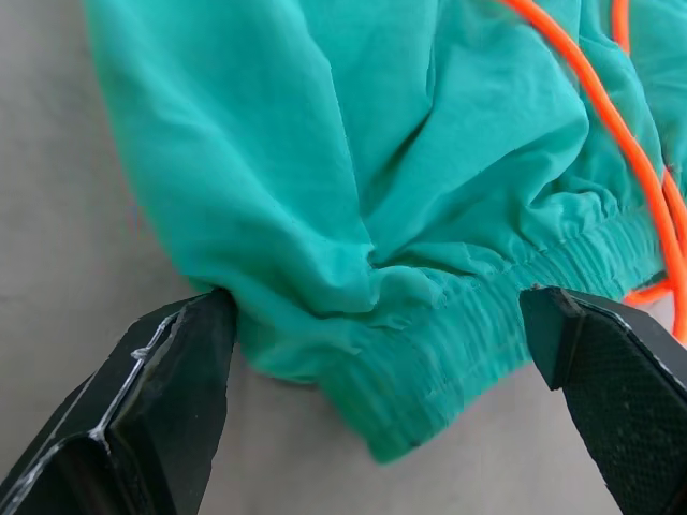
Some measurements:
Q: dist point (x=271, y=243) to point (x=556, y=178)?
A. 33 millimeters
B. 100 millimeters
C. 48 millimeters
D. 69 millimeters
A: B.
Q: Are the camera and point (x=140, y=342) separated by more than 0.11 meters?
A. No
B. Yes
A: A.
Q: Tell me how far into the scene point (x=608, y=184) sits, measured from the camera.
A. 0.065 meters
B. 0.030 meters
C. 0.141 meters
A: C.
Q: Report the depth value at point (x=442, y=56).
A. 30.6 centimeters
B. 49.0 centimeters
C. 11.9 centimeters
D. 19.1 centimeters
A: C.
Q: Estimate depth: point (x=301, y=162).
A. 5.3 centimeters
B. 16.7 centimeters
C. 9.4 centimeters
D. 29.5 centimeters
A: C.
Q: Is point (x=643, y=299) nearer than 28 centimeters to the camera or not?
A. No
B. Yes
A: B.
